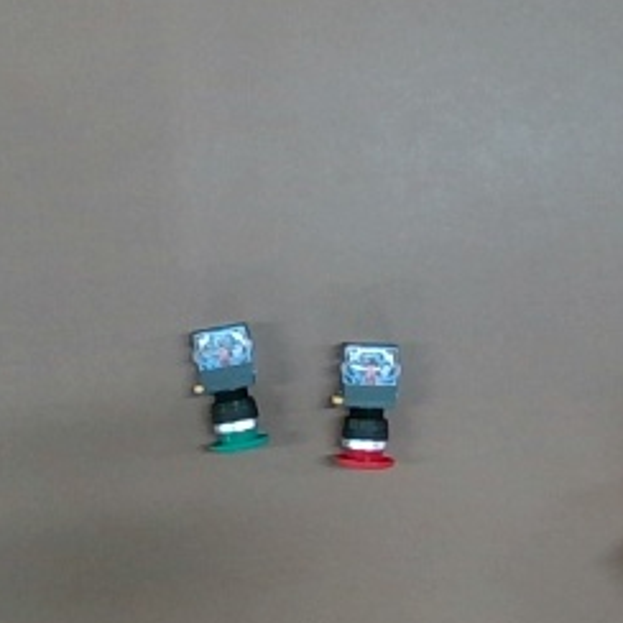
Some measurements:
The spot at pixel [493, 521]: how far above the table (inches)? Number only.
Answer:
0.0
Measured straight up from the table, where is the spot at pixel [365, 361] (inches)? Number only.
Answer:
1.0
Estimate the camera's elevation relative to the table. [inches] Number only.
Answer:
24.9
